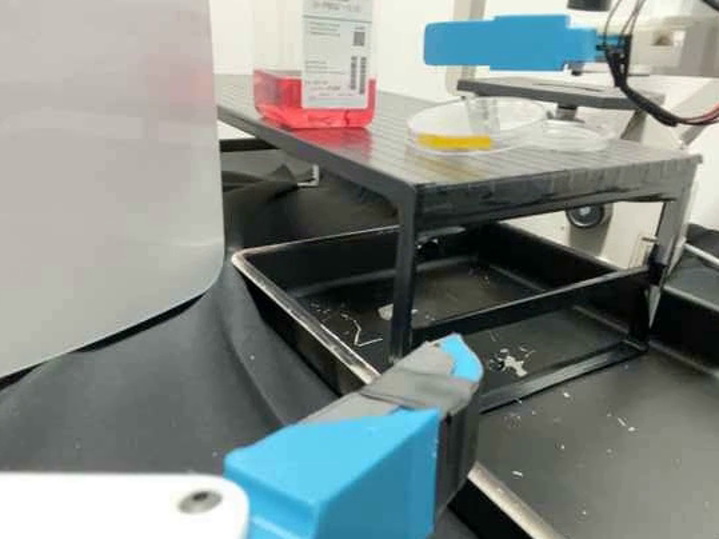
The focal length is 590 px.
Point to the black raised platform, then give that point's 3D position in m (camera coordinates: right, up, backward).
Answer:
(356, 142), at (-0.002, 0.083, -0.393)

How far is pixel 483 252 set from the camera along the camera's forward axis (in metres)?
0.634

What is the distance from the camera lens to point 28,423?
34.8 cm

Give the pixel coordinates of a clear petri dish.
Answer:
[474, 126]

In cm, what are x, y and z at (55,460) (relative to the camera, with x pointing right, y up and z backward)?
(-16.1, -10.2, -32.4)

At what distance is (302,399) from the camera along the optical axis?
37.0cm

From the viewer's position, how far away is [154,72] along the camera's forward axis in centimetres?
41.5

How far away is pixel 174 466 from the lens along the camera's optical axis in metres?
0.321

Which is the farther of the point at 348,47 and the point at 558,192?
the point at 348,47

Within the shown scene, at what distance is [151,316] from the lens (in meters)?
0.464

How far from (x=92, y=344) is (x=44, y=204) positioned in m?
0.107

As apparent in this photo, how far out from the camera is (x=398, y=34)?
1.135m

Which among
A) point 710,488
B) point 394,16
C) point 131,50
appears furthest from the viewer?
point 394,16

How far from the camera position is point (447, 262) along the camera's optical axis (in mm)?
625

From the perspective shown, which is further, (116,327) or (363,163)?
(116,327)

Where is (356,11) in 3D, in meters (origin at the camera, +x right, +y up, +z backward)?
(-0.001, 0.176, -0.417)

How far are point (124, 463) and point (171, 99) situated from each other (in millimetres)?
248

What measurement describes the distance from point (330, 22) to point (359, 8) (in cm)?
2.4
